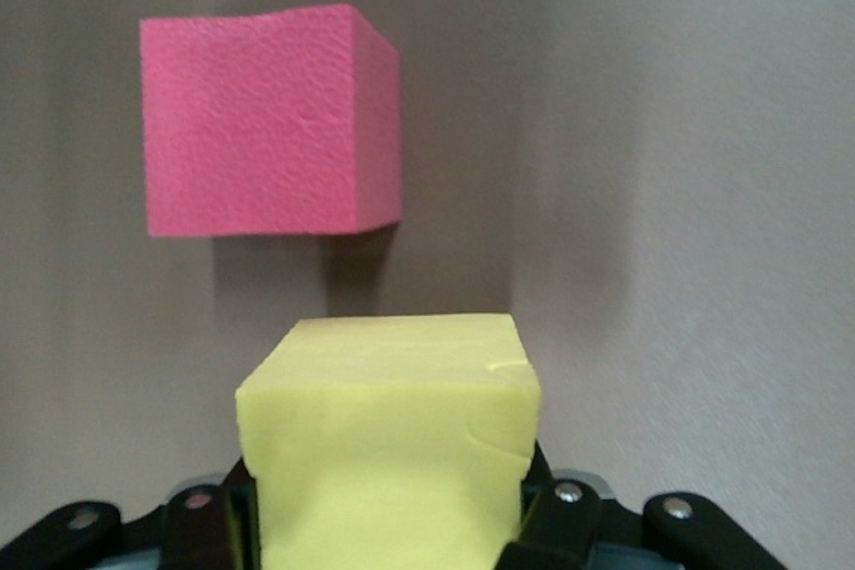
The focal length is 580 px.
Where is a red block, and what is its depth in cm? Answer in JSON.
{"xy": [271, 122], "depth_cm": 15.1}
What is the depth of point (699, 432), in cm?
18.6
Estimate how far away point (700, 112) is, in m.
0.180
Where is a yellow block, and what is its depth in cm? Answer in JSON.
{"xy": [391, 447], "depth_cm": 11.7}
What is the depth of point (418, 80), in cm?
20.2
